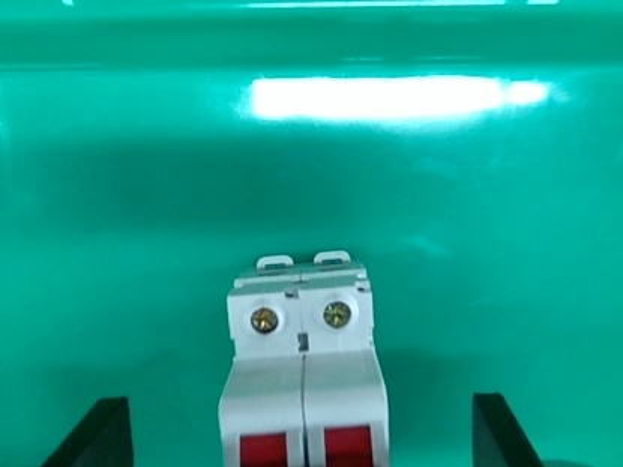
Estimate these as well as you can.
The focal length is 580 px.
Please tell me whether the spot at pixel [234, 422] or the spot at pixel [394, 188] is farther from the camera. spot at pixel [394, 188]
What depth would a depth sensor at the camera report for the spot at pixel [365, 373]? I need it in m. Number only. 0.144
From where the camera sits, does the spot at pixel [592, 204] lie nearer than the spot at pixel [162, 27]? no
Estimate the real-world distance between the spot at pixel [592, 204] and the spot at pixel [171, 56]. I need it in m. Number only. 0.140
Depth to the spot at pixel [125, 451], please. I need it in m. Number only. 0.151
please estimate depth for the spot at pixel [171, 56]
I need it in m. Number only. 0.171
